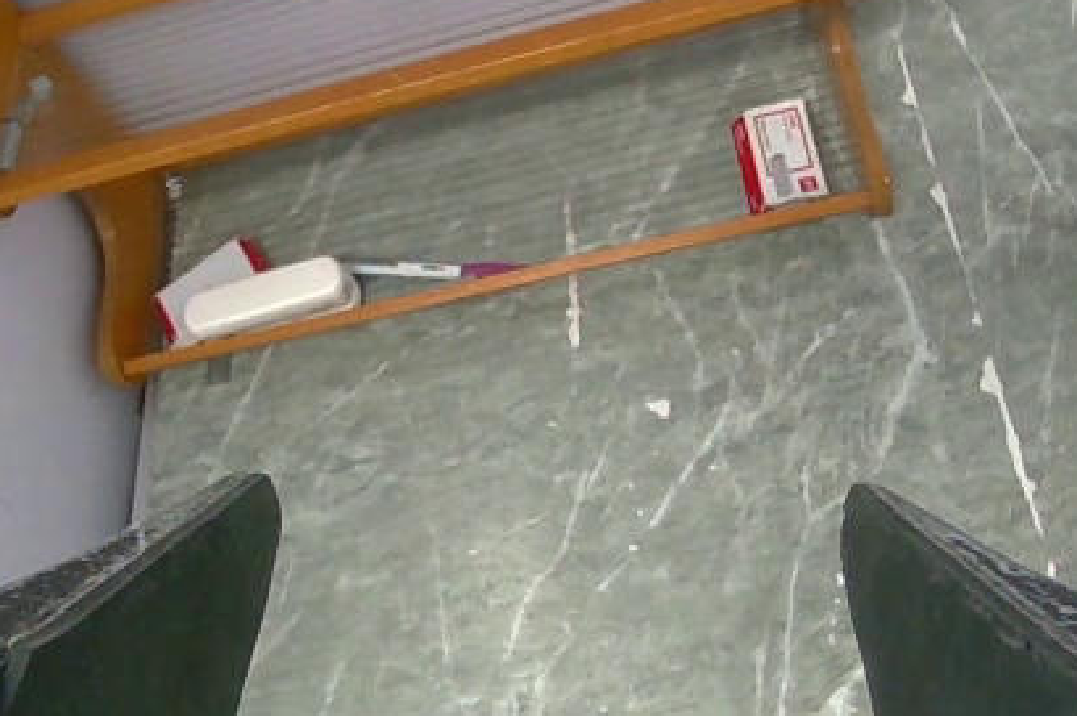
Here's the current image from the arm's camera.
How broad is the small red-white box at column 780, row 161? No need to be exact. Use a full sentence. The small red-white box at column 780, row 161 is roughly 44 millimeters across.
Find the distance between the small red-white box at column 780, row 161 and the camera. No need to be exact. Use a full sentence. The z-distance from the camera to the small red-white box at column 780, row 161 is 608 millimeters.
